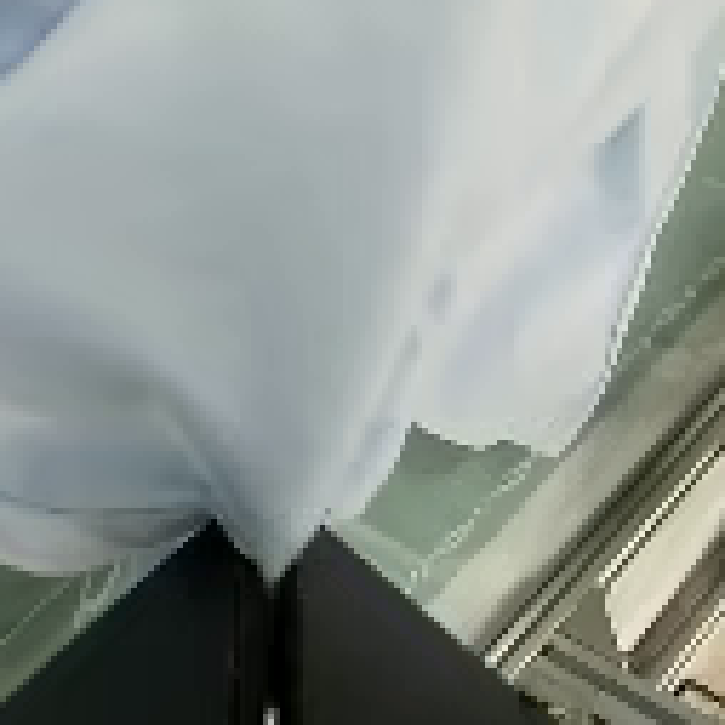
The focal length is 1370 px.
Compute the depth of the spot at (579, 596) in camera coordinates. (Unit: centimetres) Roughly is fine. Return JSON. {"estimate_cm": 54}
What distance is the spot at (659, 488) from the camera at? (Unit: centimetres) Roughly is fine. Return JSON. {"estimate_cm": 58}
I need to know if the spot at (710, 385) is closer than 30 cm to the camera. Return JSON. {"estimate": false}
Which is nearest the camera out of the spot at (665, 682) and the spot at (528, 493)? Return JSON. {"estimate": "spot at (528, 493)"}
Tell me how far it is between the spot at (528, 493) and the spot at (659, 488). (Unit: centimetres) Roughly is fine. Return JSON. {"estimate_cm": 10}
